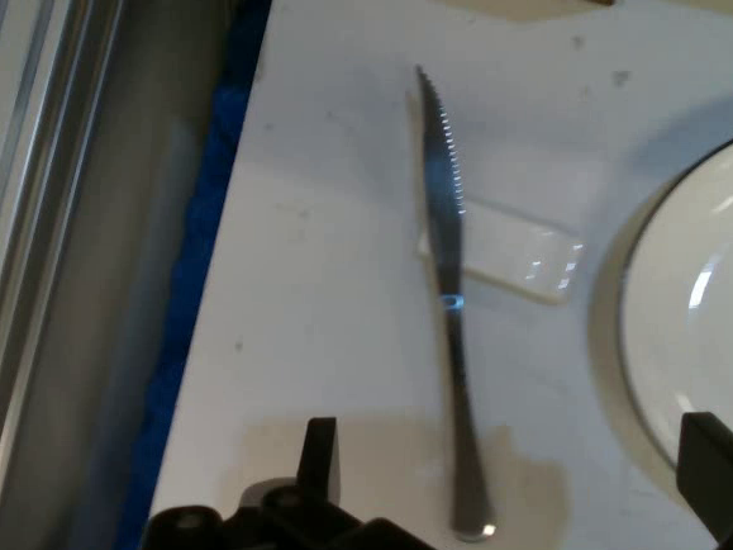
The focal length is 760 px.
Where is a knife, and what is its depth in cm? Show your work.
Location: (451, 290)
Edge pixels: (437, 94), (474, 539)
Span in pixels = sqrt((474 - 437)**2 + (539 - 94)**2) = 447 px
Actual span ~ 21.7 cm
Distance = focal length * actual span / span in pixels = 760 * 21.7 / 447 = 36.9 cm
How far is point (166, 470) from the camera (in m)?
0.400
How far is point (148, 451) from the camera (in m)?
0.625
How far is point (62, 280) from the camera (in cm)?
47.6
